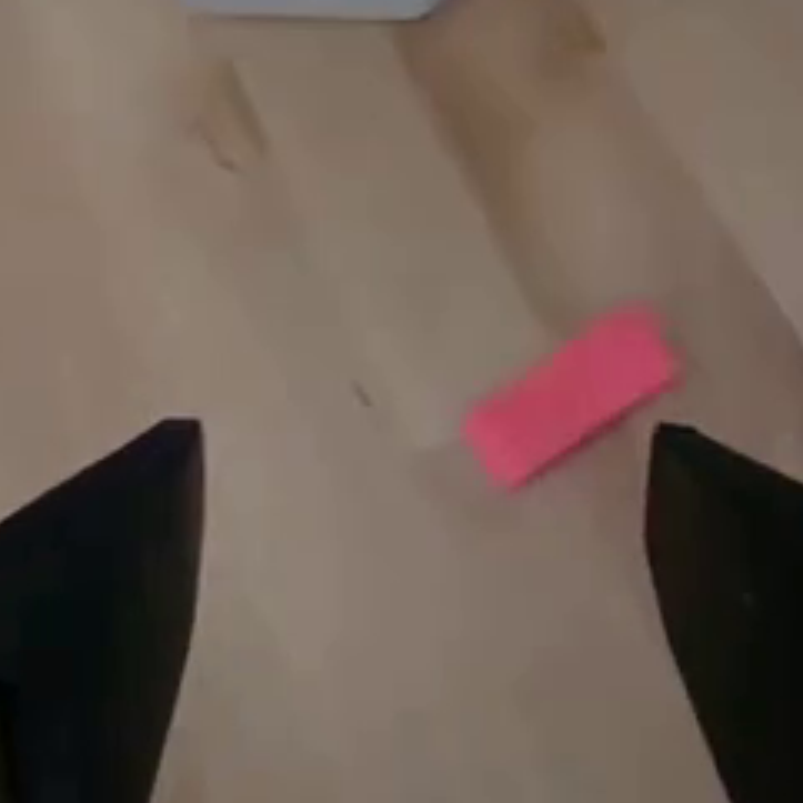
Tell me the width of the eraser @ (571, 394) in the real world. (in cm)
Answer: approx. 2.2 cm
How long do you think the eraser @ (571, 394) is (cm)?
Answer: approx. 5.4 cm
